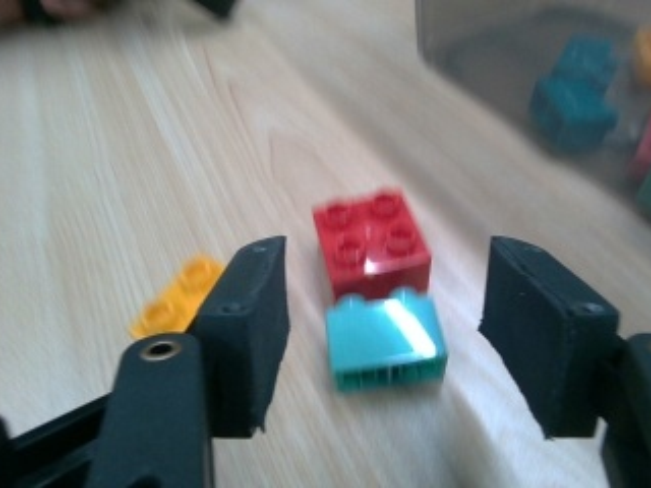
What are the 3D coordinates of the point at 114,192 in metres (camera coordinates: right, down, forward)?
(-0.091, -0.023, 0.198)

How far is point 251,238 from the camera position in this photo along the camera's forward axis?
0.17 metres

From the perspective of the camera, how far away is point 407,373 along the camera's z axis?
12.3cm

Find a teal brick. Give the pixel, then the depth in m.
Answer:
(387, 340), 0.120 m

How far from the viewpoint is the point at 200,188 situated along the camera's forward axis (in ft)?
0.63

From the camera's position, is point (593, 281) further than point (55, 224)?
No

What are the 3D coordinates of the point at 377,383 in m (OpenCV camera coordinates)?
(0.015, 0.040, 0.125)

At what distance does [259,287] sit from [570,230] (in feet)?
0.42

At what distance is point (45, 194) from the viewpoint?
0.20 meters

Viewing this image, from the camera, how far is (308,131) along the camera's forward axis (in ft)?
0.69

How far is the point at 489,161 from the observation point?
183 millimetres

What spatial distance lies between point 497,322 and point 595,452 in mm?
53

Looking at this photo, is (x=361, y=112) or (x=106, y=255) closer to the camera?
(x=106, y=255)

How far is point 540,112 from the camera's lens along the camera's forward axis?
0.577ft

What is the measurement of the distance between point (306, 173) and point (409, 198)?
47mm

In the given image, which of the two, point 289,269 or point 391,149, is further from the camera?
point 391,149

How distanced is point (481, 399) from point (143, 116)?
20.9 cm

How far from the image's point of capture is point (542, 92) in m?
0.17
